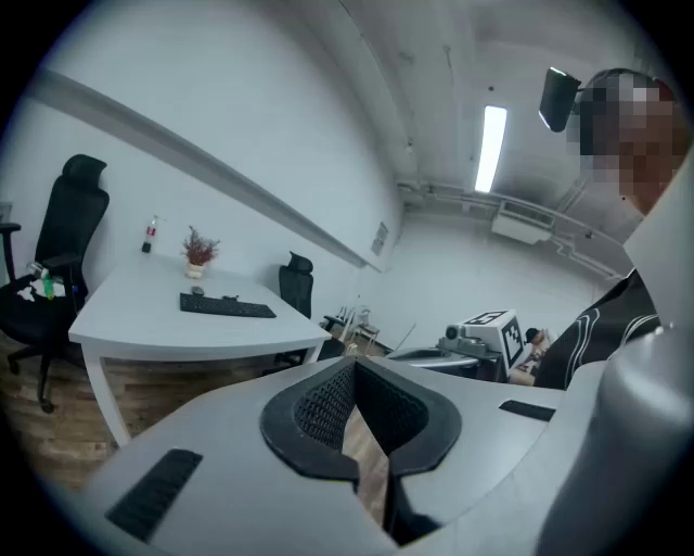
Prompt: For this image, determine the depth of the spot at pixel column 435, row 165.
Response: Roughly 2.06 m.

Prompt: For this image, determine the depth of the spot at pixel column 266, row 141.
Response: Roughly 0.93 m.

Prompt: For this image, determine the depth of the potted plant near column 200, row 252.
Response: Roughly 0.71 m.

